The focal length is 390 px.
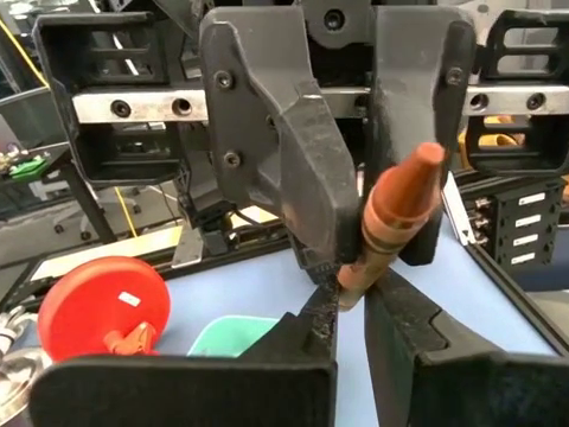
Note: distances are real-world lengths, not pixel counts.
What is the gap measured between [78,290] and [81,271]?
0.074ft

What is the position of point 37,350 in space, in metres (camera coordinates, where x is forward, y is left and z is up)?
(0.519, 0.329, -0.183)

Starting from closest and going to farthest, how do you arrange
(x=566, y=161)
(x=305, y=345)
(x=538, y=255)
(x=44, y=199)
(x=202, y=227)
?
1. (x=305, y=345)
2. (x=566, y=161)
3. (x=202, y=227)
4. (x=538, y=255)
5. (x=44, y=199)

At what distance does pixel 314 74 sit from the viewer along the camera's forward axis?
5.15 inches

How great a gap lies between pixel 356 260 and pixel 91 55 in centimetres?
11.6

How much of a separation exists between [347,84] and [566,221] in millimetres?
1087

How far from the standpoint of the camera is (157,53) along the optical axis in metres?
0.130

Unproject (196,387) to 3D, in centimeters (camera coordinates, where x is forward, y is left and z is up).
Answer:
(3.6, 0.8, -1.6)

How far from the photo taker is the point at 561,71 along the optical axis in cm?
13.5

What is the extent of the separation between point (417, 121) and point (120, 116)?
0.098m

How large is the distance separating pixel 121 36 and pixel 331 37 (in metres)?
0.071

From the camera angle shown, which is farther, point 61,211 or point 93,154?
point 61,211

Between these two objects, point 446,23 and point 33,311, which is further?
point 33,311

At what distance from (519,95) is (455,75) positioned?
0.037m

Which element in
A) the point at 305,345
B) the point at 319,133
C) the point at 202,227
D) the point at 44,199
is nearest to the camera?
the point at 305,345

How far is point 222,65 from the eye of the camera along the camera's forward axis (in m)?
0.110

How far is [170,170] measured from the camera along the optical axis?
0.151m

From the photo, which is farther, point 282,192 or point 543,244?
point 543,244

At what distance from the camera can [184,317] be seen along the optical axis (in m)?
0.562

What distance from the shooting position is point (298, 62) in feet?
0.336

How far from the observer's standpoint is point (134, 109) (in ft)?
0.427

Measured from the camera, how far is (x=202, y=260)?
0.651m

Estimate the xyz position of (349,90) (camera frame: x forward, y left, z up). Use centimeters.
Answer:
(12.7, -2.2, 4.1)
